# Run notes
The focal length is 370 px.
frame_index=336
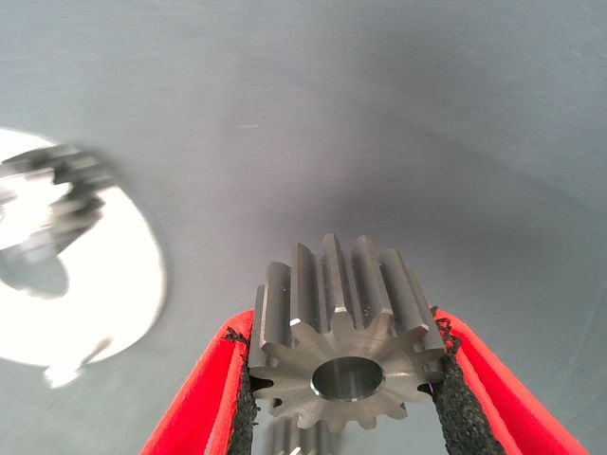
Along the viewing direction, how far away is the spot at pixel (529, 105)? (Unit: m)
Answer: 0.164
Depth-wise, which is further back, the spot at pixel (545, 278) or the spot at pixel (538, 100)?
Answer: spot at pixel (545, 278)
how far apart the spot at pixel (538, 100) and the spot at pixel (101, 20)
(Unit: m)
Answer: 0.190
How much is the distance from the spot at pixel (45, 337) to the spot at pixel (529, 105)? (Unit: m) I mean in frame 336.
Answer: 0.285
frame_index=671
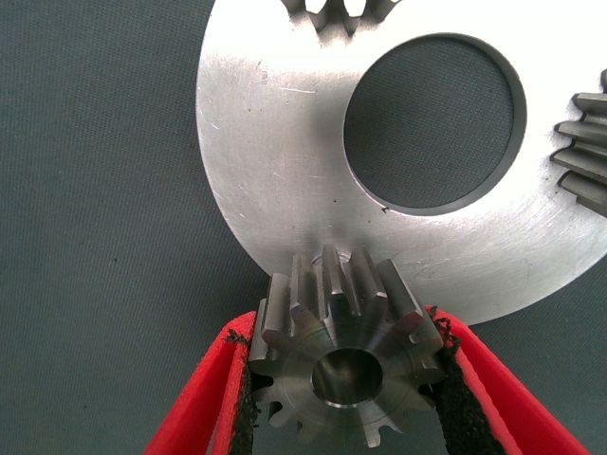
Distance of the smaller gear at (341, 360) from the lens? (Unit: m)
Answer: 0.083
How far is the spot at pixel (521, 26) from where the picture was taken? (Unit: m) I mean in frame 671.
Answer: 0.092
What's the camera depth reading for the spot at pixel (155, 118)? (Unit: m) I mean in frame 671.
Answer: 0.113
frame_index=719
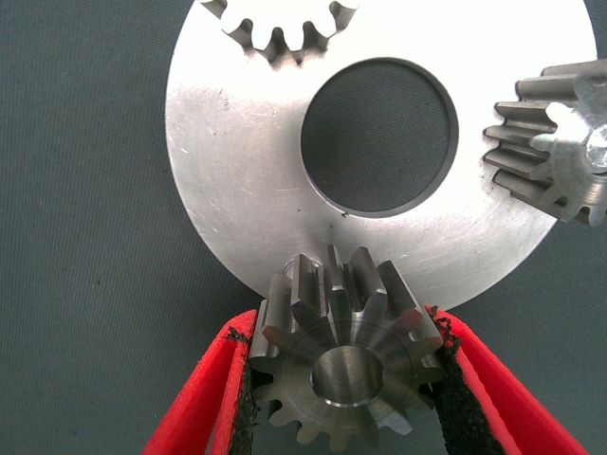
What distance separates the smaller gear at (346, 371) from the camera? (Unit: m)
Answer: 0.081
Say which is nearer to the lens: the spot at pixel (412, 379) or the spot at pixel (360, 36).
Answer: spot at pixel (412, 379)
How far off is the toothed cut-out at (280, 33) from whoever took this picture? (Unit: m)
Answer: 0.088
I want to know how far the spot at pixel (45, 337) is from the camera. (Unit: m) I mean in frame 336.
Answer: 0.209
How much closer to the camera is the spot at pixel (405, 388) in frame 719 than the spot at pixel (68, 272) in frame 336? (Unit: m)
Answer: 0.114
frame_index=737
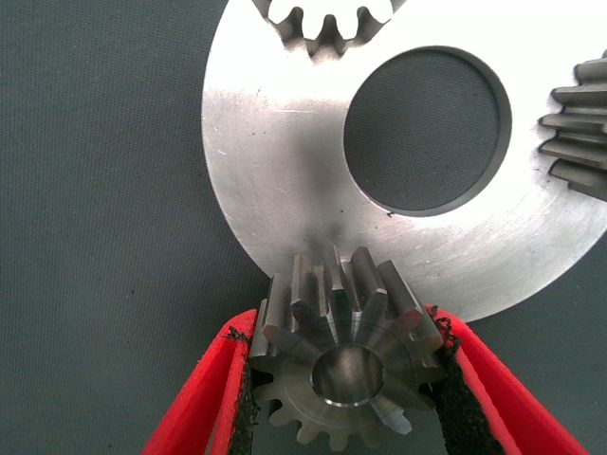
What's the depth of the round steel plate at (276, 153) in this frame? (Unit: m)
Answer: 0.112
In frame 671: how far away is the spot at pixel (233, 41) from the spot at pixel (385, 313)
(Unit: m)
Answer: 0.079
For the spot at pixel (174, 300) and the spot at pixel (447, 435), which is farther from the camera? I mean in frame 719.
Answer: spot at pixel (174, 300)
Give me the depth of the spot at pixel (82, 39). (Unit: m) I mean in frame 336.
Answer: 0.146
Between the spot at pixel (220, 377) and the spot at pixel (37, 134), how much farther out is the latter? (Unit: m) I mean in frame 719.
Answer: 0.049
